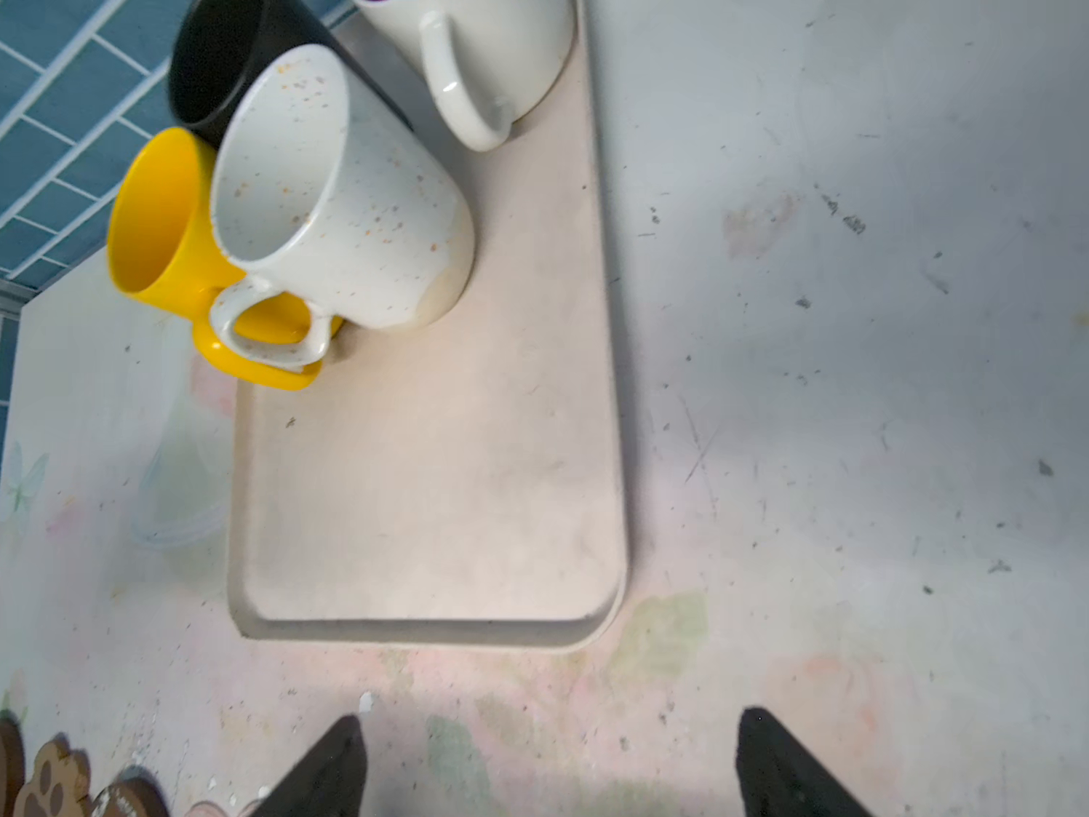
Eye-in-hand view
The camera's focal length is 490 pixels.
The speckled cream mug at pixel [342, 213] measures 12.1 cm across.
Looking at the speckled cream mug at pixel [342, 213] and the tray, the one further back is the tray.
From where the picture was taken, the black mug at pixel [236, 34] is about 25.3 cm away.
